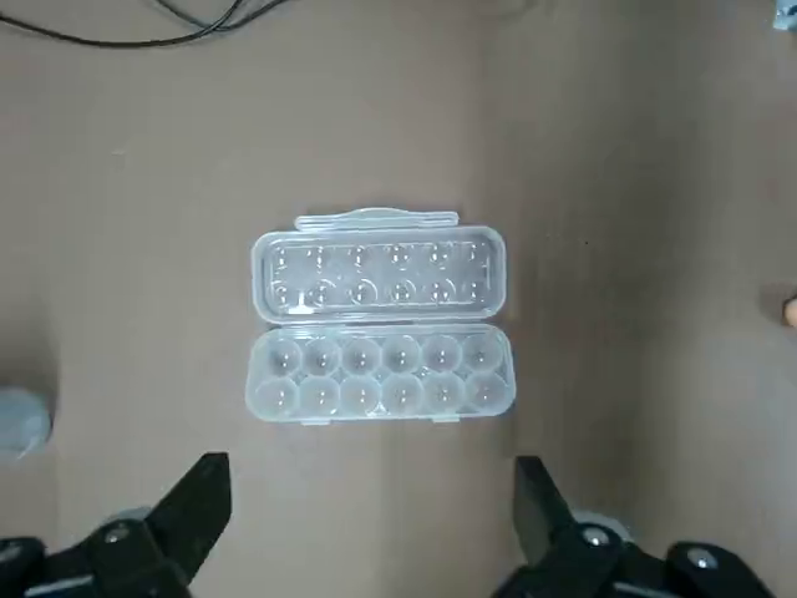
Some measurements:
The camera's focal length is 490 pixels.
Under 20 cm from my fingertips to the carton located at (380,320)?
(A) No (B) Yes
(A)

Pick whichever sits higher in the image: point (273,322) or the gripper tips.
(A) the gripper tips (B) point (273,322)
(B)

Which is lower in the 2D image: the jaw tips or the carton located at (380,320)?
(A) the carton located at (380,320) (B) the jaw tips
(B)

